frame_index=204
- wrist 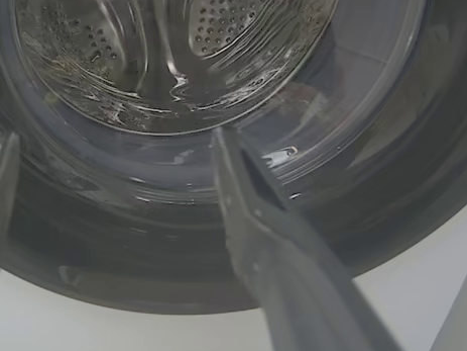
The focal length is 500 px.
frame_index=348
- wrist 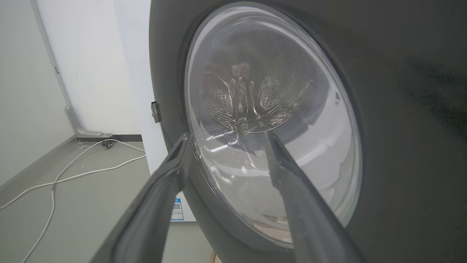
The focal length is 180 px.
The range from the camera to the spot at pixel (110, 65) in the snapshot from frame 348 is 921 millimeters.
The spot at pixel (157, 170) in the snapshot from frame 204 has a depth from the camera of 433 millimeters.
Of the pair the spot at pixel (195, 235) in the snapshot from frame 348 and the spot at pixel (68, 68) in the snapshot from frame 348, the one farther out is the spot at pixel (68, 68) in the snapshot from frame 348.
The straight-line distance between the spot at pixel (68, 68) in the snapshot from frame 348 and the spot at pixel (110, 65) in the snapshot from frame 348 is 237 millimeters.
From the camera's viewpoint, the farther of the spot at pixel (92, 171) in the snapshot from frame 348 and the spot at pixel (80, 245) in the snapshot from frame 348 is the spot at pixel (92, 171) in the snapshot from frame 348.
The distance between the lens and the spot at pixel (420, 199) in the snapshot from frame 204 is 428 millimeters.
